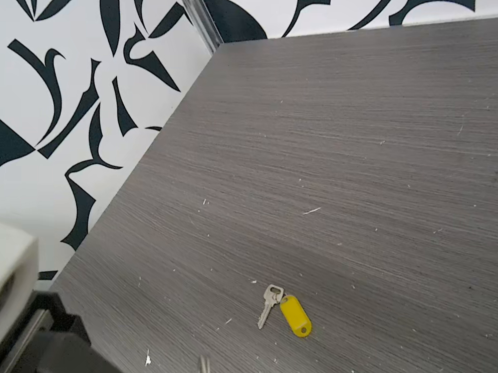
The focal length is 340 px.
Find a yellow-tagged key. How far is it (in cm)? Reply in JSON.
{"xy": [292, 309], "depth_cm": 38.7}
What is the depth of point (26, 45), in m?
0.608
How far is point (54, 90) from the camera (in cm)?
65.7
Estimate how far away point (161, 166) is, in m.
0.685
